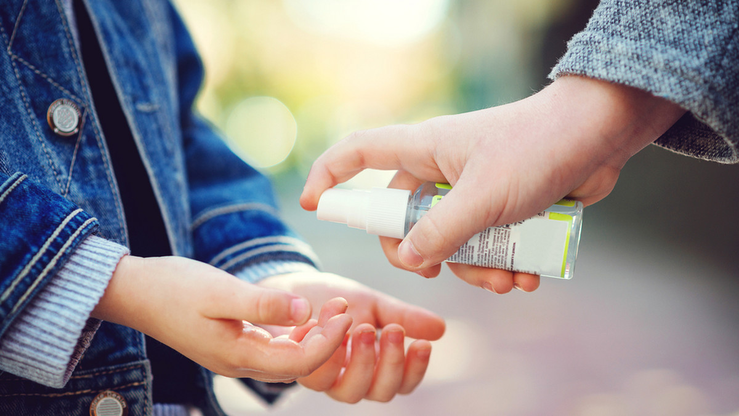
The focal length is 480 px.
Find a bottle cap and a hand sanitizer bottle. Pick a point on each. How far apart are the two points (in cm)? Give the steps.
Bottle cap: at (366, 209), depth ≈ 23.4 cm
Hand sanitizer bottle: at (485, 246), depth ≈ 21.4 cm
Gap in the image plane ≈ 5.5 cm
Depth gap = 23.4 - 21.4 = 2.0 cm
Distance = √(gap in the image plane² + depth gap²) = √(5.5² + 2.0²) = 5.9 cm
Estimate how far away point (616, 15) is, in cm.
18.4
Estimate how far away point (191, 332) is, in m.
0.178
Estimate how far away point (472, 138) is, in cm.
19.5
